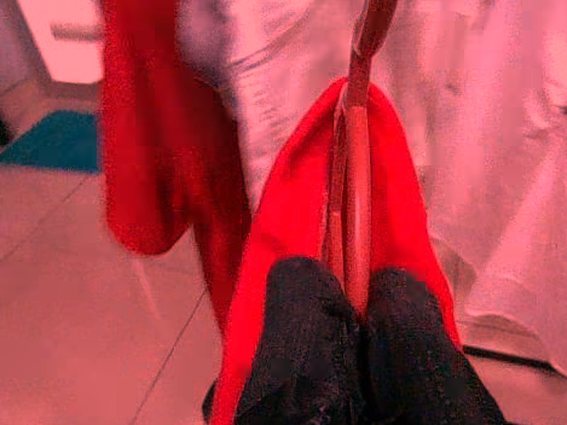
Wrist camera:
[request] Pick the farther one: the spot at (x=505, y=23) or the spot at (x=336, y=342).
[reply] That's the spot at (x=505, y=23).
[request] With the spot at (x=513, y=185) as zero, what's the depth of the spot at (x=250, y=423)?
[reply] Around -51 cm, I think.
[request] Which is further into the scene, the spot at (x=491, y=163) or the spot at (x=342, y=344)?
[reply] The spot at (x=491, y=163).
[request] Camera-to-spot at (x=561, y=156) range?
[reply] About 50 cm from the camera.
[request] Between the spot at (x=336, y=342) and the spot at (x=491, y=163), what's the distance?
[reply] My estimate is 59 cm.
